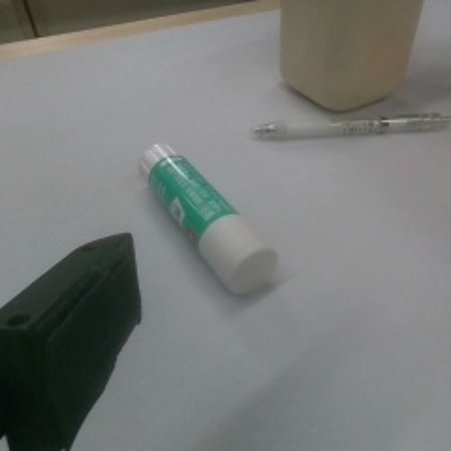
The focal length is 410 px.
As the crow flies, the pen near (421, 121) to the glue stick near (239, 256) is 7.7 inches.
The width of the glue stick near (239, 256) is 1.0 inches.
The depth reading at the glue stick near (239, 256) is 6.7 inches.
